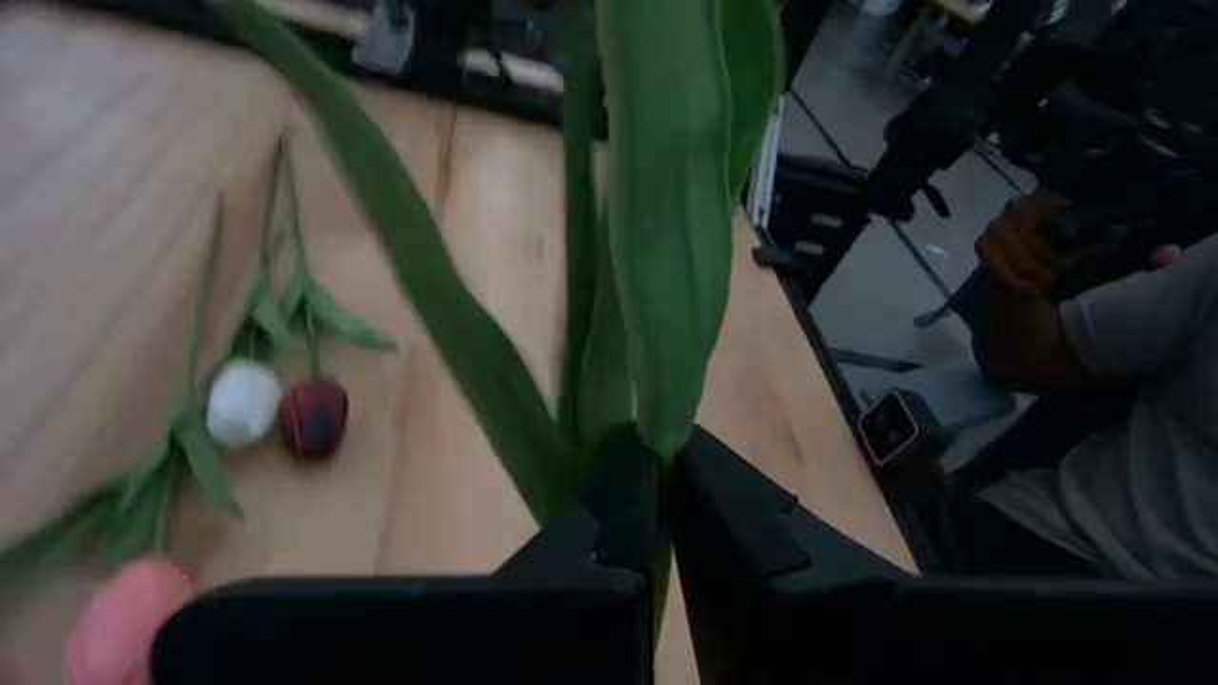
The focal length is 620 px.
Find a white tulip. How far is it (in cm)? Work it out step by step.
Location: (242, 400)
Edges: (232, 449), (253, 362)
Apparent size = sqrt((253 - 232)^2 + (449 - 362)^2) = 89 px
Physical size: about 4.8 cm
Depth = focal length * physical size / apparent size = 620 * 4.8 / 89 = 33.4 cm
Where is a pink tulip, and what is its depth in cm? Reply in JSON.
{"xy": [145, 592], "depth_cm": 23.9}
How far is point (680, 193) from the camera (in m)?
0.088
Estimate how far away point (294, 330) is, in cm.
38.3
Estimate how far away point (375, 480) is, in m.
0.330
